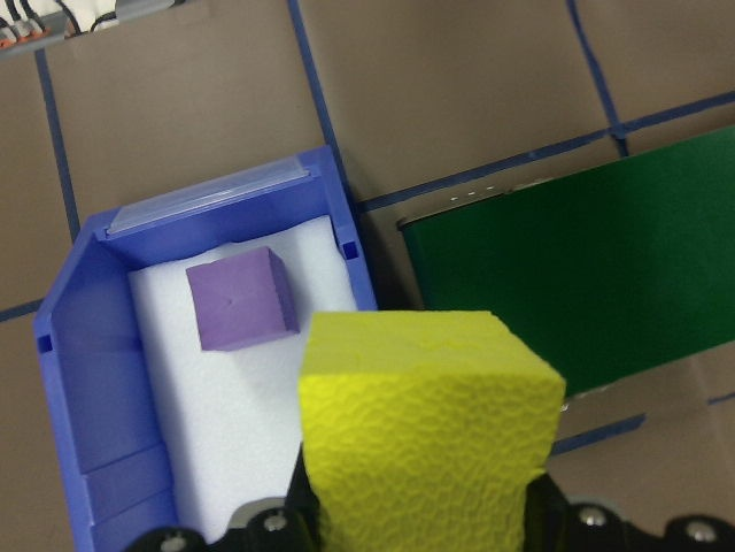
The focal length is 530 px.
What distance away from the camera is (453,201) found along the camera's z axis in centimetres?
46.2

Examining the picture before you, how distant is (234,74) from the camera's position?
48.4 cm

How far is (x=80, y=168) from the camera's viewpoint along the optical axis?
479 mm

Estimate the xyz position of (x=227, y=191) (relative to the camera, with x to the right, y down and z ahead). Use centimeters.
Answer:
(-10.9, -6.4, 40.2)

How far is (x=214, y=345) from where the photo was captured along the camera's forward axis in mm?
362

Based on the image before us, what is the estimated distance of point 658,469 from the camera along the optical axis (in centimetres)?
42.7

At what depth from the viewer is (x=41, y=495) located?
442 millimetres

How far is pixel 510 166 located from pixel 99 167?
0.367 meters

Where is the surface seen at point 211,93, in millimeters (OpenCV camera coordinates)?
(-146, -166, 483)

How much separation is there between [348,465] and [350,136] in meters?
0.391

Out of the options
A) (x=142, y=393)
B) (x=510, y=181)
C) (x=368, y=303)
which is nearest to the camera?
(x=368, y=303)

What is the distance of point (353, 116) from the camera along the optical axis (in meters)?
0.475

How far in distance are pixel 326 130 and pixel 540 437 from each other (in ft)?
1.310

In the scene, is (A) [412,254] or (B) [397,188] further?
(B) [397,188]

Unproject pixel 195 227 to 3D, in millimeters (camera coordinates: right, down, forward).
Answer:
(-137, -38, 412)

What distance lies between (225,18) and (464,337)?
463 millimetres

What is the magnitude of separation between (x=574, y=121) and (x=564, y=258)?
0.508 feet

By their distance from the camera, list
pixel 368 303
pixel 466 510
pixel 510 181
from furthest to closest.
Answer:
pixel 510 181
pixel 368 303
pixel 466 510

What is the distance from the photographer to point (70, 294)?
0.351 metres

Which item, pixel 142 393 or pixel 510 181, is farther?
pixel 510 181

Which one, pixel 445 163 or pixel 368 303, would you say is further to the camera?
pixel 445 163

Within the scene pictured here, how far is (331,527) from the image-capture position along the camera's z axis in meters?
0.124

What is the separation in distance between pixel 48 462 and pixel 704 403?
0.546 metres
